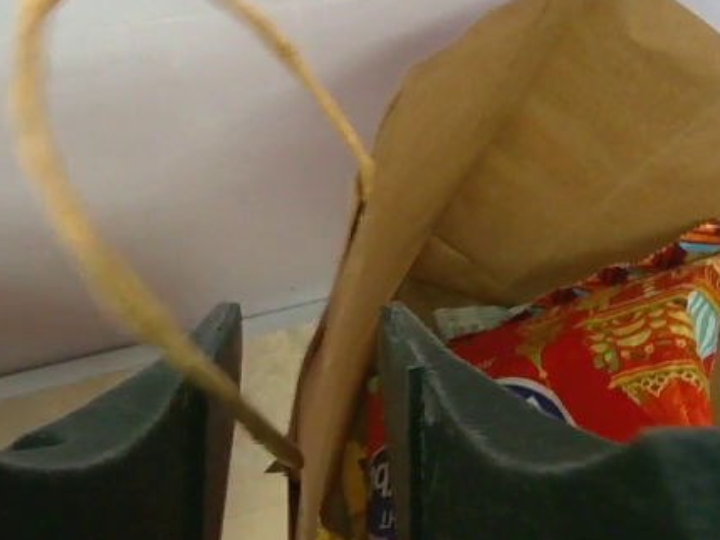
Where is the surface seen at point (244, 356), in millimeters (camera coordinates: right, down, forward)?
(-72, 53, 406)

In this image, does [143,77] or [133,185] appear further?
[133,185]

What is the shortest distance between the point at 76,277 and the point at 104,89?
132 mm

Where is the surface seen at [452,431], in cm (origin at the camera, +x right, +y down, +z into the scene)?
(1.1, 1.9, 8.1)

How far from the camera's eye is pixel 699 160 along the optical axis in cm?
26.1

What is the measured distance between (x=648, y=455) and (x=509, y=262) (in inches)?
13.19

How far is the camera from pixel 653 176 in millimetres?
276

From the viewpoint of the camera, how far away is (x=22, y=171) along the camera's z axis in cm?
23.8

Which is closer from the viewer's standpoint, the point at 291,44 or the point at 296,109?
the point at 291,44

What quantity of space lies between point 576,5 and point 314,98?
0.329 ft

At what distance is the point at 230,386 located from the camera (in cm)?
12.4

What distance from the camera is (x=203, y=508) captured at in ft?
0.325

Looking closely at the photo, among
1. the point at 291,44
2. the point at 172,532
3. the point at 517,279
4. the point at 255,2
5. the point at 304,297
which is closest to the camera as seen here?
the point at 172,532

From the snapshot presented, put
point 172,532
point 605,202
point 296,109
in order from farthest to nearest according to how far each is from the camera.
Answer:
point 605,202, point 296,109, point 172,532

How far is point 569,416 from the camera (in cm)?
26.3

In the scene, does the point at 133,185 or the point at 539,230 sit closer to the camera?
the point at 133,185

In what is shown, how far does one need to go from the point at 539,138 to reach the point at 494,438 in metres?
0.234

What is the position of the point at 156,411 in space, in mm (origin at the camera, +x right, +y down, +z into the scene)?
(-27, 18, 85)

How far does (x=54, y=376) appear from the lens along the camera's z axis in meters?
0.383

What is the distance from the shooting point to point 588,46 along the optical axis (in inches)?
9.47

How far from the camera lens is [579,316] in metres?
0.291

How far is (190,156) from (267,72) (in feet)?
0.168

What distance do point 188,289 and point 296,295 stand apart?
78 mm
